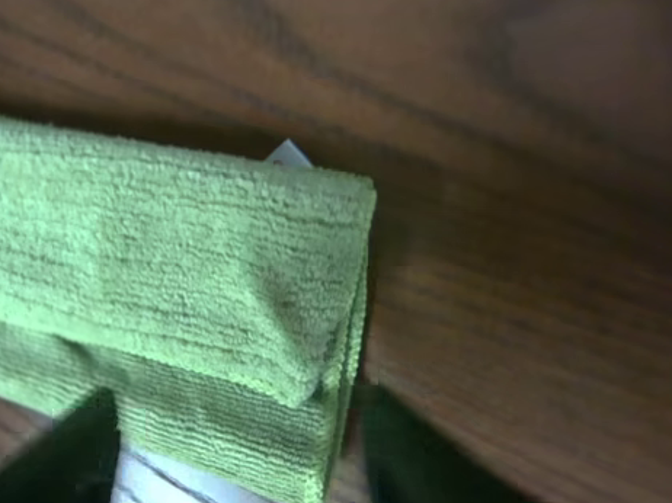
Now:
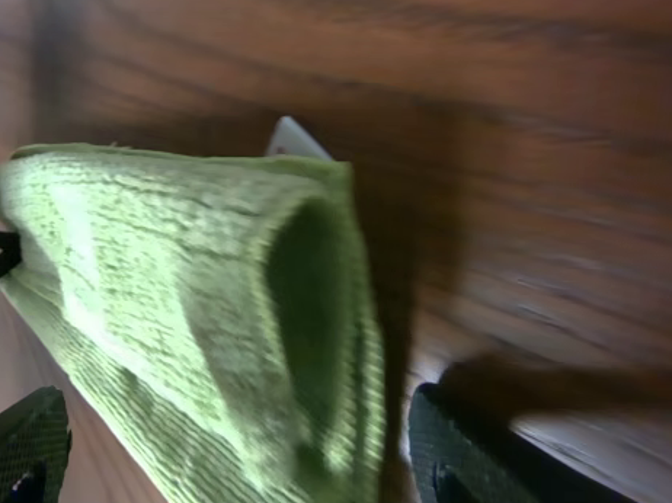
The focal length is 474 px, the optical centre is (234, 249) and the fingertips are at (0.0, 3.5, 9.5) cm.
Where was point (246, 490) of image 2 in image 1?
[269, 415]
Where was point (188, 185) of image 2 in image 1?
[271, 175]
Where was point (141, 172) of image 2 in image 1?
[195, 157]
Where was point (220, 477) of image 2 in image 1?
[230, 413]
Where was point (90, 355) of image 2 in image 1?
[4, 341]
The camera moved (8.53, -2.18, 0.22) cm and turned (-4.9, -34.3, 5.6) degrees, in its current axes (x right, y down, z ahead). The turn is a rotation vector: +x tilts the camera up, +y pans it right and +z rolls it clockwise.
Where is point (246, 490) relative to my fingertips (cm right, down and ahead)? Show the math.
Match in image 1: (269, 415)
Lens distortion: small
With the camera's turn undone = (269, 415) rotated by (4.9, 34.3, -5.6) degrees = (625, 388)
Shift in x = 625 − 246 = 379 px
Pixels from centre = 625 − 234 = 391 px
Depth = (focal length × move right − pixels from centre × move ahead) ÷ shift = (474 × 8.53 − 391 × 0.22) ÷ 379 = (4043.22 − 86.02) ÷ 379 = 3957.2 ÷ 379 = 10.4 cm
Right of the camera = (x − centre x) × depth ÷ focal length = (246 − 234) × 10.4 ÷ 474 = 0.3 cm
Down from the camera = (y − centre y) × depth ÷ focal length = (490 − 249) × 10.4 ÷ 474 = 5.3 cm
Offset = (right, down, depth) − fingertips = (0.3, 5.3, 10.4) − (0.0, 3.5, 9.5) = (0.3, 1.8, 0.9) cm
Would closing now pinch that exact spot? no
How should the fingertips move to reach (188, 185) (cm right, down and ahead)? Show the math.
Match in image 1: (271, 175)
Lens distortion: small
With the camera's turn undone = (271, 175) rotated by (4.9, 34.3, -5.6) degrees = (605, 84)
Shift in x = 605 − 188 = 417 px
Pixels from centre = 605 − 234 = 371 px
Depth = (focal length × move right − pixels from centre × move ahead) ÷ shift = (474 × 8.53 − 371 × 0.22) ÷ 417 = (4043.22 − 81.62) ÷ 417 = 3961.6 ÷ 417 = 9.5 cm
Right of the camera = (x − centre x) × depth ÷ focal length = (188 − 234) × 9.5 ÷ 474 = -0.9 cm
Down from the camera = (y − centre y) × depth ÷ focal length = (185 − 249) × 9.5 ÷ 474 = -1.3 cm
Offset = (right, down, depth) − fingertips = (-0.9, -1.3, 9.5) − (0.0, 3.5, 9.5) = (-0.9, -4.8, 0.0) cm
Would closing now pinch that exact spot? no
